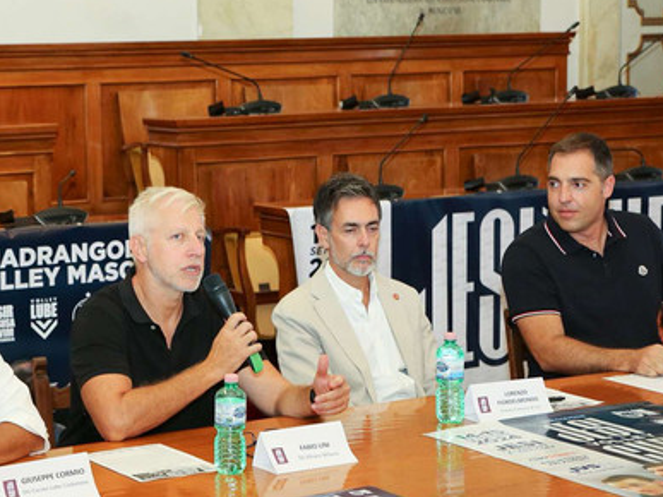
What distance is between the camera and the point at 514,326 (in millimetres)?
4214

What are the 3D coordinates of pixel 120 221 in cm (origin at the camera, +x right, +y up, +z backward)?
(-71, 9, -521)

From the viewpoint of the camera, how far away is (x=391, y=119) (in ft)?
24.3

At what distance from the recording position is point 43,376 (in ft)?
11.1

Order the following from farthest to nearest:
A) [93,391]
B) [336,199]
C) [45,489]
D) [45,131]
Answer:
[45,131]
[336,199]
[93,391]
[45,489]

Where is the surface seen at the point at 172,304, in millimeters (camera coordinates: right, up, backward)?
(-368, -129, -3546)

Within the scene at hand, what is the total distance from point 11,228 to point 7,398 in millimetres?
1949

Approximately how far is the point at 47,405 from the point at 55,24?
5.36 meters

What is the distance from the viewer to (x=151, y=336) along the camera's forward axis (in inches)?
139

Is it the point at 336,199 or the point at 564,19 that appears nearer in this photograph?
the point at 336,199

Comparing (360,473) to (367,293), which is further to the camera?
(367,293)

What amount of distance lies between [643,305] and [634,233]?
21cm

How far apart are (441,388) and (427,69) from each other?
21.2 ft

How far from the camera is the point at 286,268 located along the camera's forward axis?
5.85 m

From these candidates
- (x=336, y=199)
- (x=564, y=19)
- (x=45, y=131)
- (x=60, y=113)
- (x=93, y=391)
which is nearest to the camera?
(x=93, y=391)

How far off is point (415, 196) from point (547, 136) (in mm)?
2000

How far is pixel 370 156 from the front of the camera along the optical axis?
24.3 ft

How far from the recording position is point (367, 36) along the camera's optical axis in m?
9.33

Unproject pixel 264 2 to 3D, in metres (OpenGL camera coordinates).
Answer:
(-0.39, 1.45, -9.06)

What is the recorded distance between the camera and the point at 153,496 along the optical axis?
8.52 ft

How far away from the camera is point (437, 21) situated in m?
9.78

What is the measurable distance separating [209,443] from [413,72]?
6.61 metres
